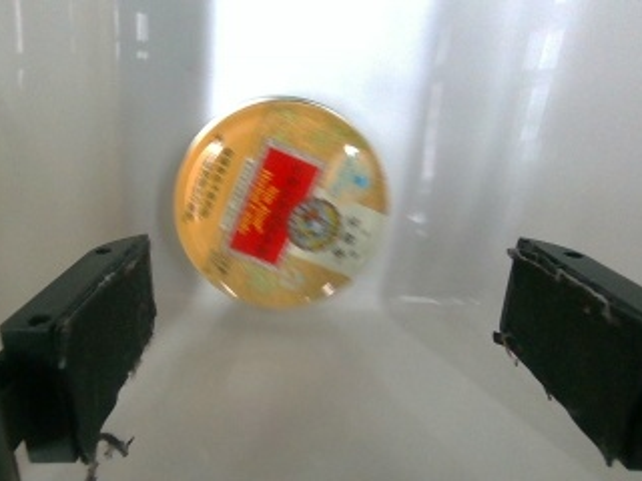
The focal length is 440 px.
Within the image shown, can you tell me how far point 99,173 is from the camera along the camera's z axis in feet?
0.517

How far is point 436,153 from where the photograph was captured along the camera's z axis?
0.562ft

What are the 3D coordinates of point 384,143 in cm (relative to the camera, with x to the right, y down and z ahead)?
(2.4, -3.7, 16.8)

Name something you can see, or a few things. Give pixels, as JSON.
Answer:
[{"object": "disc", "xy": [281, 201]}]

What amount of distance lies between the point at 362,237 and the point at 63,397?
4.78 inches

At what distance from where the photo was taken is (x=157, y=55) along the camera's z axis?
0.483 feet

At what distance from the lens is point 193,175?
0.151 metres

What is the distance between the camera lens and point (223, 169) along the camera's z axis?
0.498 ft

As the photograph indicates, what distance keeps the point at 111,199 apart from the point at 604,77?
0.618ft

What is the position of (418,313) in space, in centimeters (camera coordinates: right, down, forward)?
(4.1, 3.1, 18.9)

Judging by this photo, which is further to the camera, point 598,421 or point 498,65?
point 498,65

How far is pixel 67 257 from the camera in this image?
0.540ft

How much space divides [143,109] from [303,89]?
0.059 m

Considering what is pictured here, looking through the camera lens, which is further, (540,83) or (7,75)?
(540,83)

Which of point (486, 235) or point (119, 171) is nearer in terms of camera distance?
point (119, 171)

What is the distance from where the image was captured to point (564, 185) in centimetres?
17.9

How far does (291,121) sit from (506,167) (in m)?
0.087

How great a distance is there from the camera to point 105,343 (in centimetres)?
7.2
